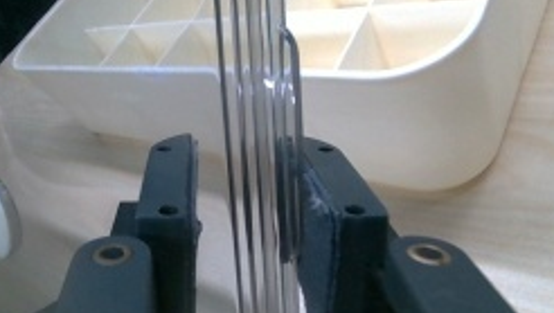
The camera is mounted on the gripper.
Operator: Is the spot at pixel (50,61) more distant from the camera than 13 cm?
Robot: yes
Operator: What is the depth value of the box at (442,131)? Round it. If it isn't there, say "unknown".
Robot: 18 cm
